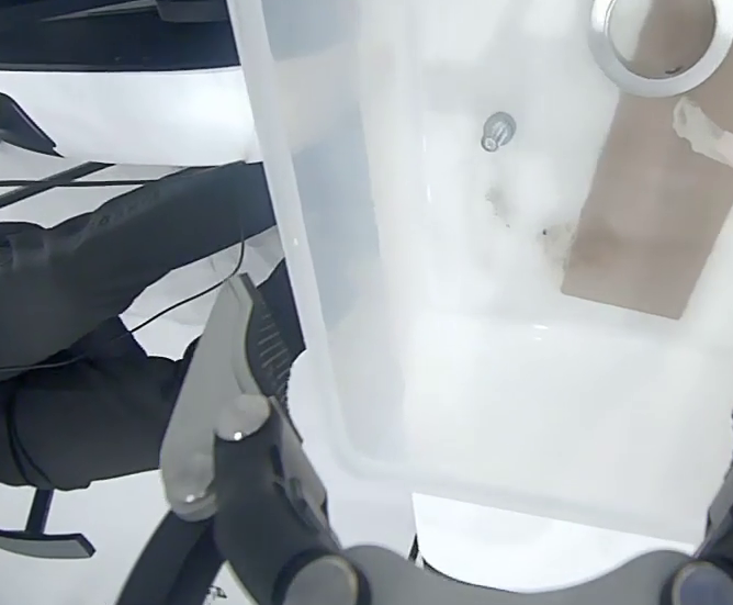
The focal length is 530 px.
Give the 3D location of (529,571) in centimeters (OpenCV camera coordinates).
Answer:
(14.2, 23.3, 45.5)

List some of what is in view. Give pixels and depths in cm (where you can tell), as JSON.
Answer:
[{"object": "small bolt", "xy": [499, 132], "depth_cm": 20.8}, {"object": "metal ring", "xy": [663, 17]}, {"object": "clear plastic bin", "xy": [402, 52]}]

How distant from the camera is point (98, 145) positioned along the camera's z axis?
792mm

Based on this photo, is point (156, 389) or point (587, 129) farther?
point (156, 389)

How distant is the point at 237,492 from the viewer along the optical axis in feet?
0.277

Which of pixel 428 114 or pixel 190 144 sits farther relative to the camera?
pixel 190 144

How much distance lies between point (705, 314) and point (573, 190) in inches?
3.80

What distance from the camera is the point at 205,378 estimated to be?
0.353 ft

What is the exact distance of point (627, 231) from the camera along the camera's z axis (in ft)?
0.714

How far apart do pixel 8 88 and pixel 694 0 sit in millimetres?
866

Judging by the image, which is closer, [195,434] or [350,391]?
[195,434]

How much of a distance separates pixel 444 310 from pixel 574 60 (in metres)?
0.146

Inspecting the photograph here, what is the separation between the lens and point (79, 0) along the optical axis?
630 millimetres

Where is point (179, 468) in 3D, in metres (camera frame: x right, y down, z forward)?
(-0.029, 0.027, 0.098)

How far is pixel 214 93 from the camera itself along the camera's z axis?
2.214ft

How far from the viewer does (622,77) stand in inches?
6.74

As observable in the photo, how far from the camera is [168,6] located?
2.121 feet

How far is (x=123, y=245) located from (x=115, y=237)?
14mm
